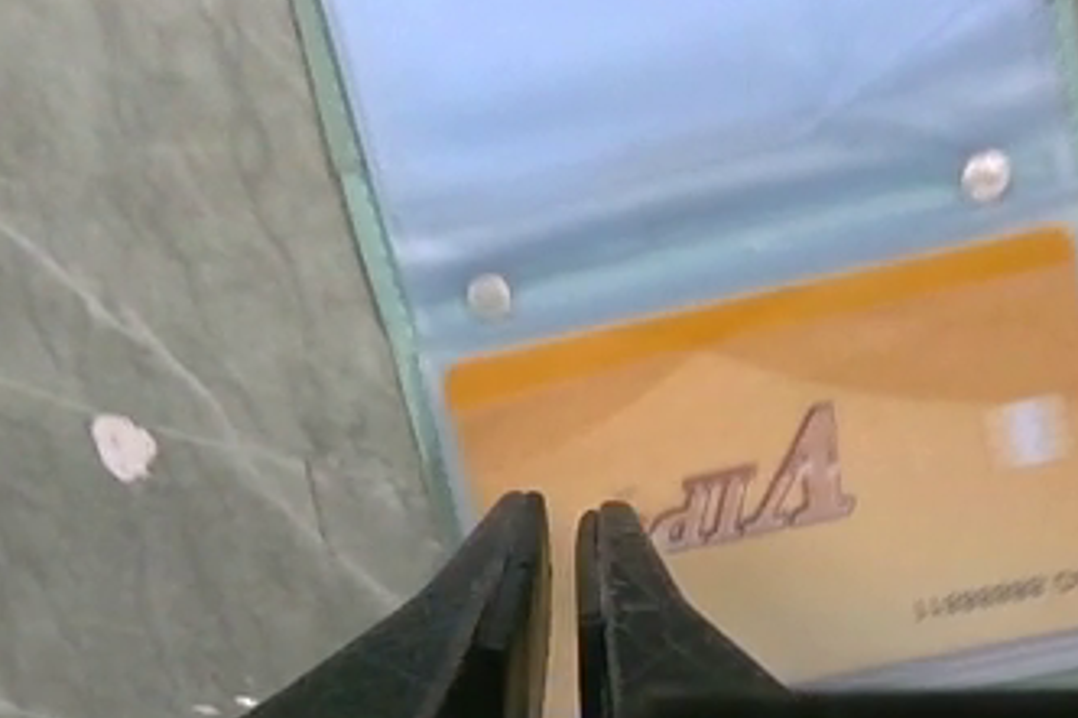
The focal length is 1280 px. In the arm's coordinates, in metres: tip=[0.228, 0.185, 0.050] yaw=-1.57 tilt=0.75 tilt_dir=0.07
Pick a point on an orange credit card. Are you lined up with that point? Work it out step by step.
Orange credit card: at (865, 459)
Where the gripper would land, going straight down: (602, 465)
Gap right in the picture ~ 0.035 m
Gap up in the picture ~ 0.002 m
Picture right, in the arm's axes = (cos(yaw), sin(yaw)) = (cos(-1.57), sin(-1.57)) = (0.001, -1.000)
Picture up, in the arm's axes = (-sin(yaw), cos(yaw)) = (1.000, 0.001)
Move = gap right * picture right + gap up * picture up = 0.035 * (0.001, -1.000) + 0.002 * (1.000, 0.001) = (0.002, -0.035) m
New position = tip + move = (0.228, 0.185) + (0.002, -0.035) = (0.230, 0.150) m
Distance to move = sqrt(0.002**2 + (-0.035)**2) = 0.035 m
Lined up (within 0.02 m)? 0.035 >= 0.02, so no
